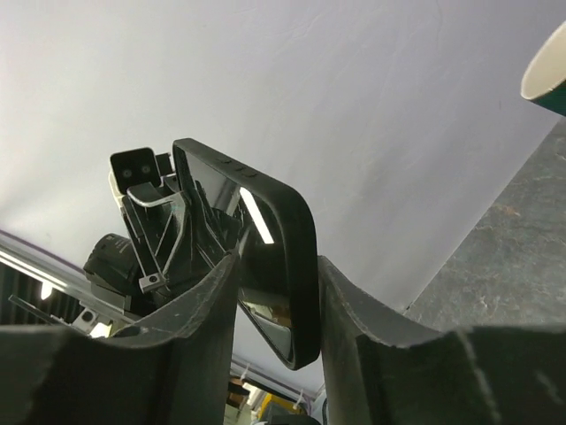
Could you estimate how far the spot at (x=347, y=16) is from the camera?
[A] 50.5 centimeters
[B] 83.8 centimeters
A

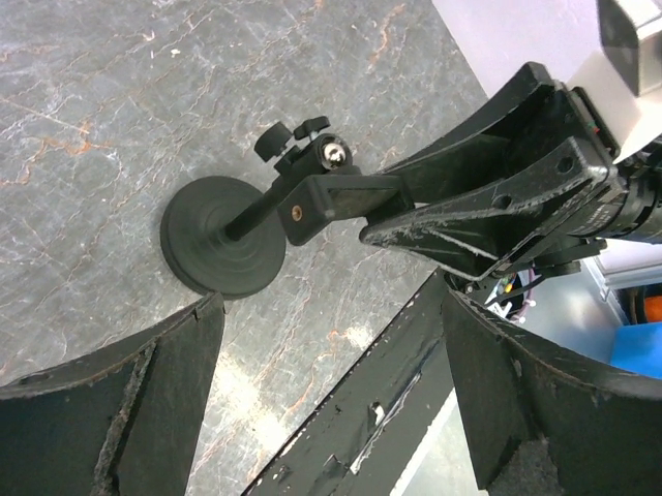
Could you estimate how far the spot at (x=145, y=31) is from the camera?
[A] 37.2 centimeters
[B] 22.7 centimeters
A

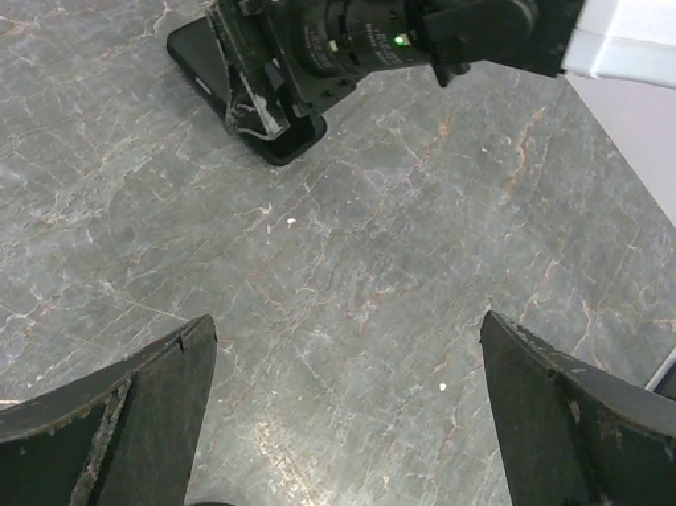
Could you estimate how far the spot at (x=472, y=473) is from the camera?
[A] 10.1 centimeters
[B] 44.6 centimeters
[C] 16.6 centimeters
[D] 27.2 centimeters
B

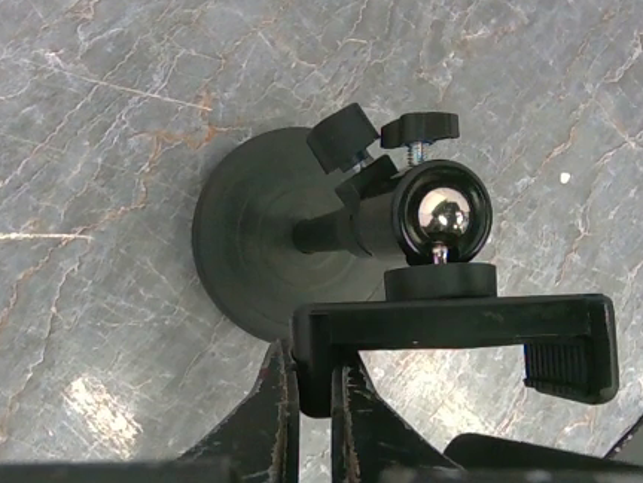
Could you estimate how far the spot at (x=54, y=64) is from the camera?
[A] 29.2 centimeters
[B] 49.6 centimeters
A

